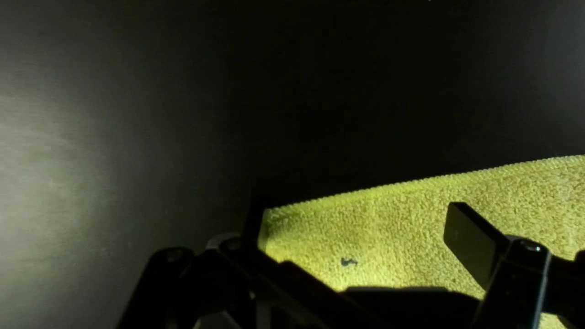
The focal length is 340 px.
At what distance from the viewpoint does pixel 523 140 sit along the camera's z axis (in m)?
0.176

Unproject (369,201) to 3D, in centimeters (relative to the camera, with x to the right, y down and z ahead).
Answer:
(3.7, 1.8, 17.0)

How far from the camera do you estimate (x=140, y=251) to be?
0.162 metres

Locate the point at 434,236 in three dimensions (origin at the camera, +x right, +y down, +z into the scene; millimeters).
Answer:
(73, 37, 176)

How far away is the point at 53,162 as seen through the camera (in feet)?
0.491

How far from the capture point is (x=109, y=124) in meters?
0.149

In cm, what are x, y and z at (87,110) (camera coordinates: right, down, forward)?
(-9.1, -2.5, 14.7)

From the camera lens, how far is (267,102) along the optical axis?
156 mm

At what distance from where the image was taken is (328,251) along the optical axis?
169 millimetres

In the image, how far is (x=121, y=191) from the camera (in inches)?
6.13

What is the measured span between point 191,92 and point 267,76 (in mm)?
35

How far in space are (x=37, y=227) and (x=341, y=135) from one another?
0.147 meters

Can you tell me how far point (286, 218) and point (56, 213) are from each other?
10.6 centimetres

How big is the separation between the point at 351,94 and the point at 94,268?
0.489 feet

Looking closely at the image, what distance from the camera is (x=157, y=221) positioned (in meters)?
0.160

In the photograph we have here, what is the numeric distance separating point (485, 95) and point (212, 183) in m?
0.143

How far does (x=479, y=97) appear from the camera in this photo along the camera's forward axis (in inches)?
6.64
